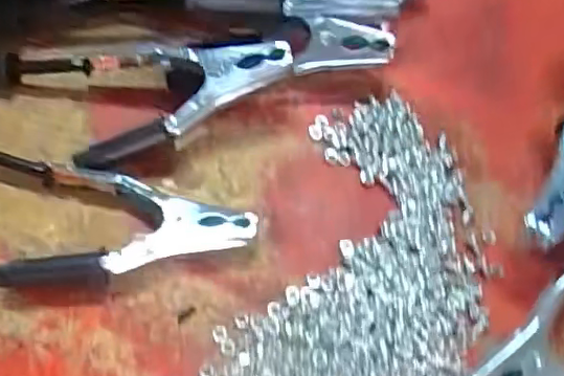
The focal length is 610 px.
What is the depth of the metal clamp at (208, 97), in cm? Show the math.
Endpoints: (72, 155), (293, 69)
Physical span ~ 14.8 cm
Apparent span = sqrt((293 - 72)**2 + (155 - 69)**2) = 237 px
Depth = focal length * physical span / apparent span = 610 * 14.8 / 237 = 38.1 cm
